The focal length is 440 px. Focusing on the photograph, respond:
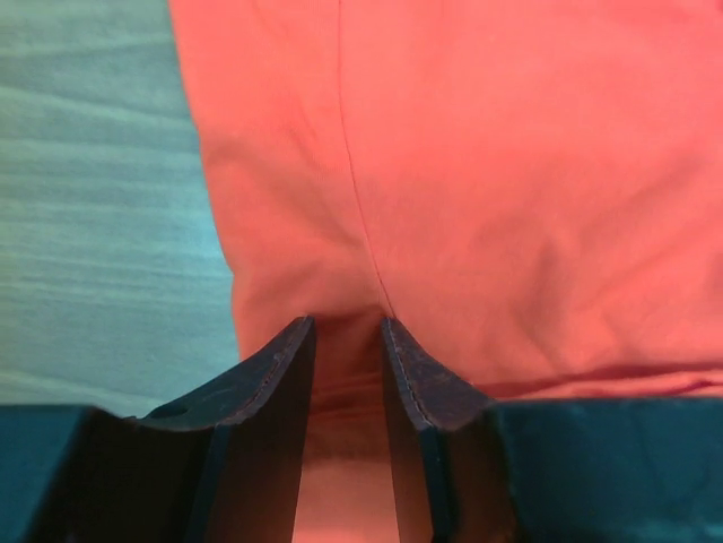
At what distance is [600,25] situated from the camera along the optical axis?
0.476 feet

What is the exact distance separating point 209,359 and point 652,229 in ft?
0.52

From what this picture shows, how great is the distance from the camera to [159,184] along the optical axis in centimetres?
15.7

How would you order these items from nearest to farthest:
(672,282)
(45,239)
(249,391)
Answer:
(249,391) < (672,282) < (45,239)

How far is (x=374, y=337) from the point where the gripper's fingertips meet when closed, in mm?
10

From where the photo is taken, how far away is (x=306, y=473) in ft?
0.51

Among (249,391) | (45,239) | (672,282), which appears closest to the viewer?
(249,391)

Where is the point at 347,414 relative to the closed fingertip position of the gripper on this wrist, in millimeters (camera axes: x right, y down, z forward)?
(0, 31, 3)

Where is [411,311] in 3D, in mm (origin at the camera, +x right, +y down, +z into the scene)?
(16, 11, 148)

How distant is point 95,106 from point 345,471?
15.6cm

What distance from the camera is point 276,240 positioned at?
0.497ft

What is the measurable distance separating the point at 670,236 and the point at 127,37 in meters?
0.20

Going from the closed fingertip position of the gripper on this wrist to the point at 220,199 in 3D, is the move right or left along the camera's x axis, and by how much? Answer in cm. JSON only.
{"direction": "left", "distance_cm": 4.4}

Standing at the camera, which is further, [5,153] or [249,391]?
[5,153]

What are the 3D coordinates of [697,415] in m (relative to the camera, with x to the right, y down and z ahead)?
(0.025, 0.011, 0.033)

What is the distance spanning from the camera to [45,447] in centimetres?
3.2

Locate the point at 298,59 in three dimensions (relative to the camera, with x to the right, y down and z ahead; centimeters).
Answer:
(-2.2, -7.3, 14.7)

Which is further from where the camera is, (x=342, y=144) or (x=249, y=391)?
(x=342, y=144)

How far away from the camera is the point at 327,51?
5.76 inches

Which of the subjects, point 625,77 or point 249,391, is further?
point 625,77

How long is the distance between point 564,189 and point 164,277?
5.59 inches

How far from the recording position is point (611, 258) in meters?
0.14

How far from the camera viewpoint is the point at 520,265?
0.14 m

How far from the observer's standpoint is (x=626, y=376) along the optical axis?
144 millimetres

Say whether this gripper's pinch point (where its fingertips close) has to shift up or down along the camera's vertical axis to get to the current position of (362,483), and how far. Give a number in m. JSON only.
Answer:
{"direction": "down", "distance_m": 0.056}

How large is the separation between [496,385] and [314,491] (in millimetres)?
74
